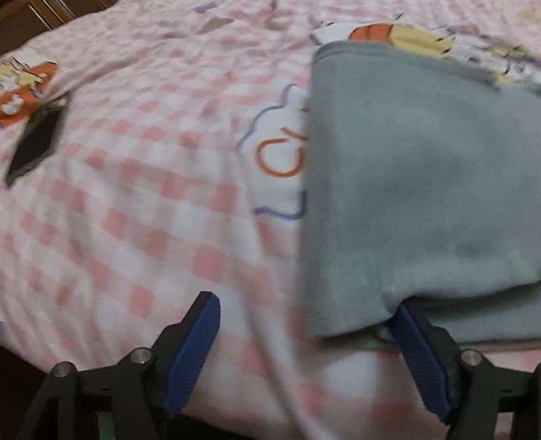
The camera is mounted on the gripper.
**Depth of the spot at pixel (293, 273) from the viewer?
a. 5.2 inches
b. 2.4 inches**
a.

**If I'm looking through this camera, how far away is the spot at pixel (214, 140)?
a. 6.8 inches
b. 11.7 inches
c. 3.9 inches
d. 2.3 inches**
a.

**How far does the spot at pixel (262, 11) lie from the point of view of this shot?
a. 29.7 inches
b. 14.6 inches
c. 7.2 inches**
b.

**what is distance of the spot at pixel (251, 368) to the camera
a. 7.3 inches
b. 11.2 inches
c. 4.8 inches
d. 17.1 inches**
c.

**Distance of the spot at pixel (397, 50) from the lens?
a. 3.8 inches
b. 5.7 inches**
b.

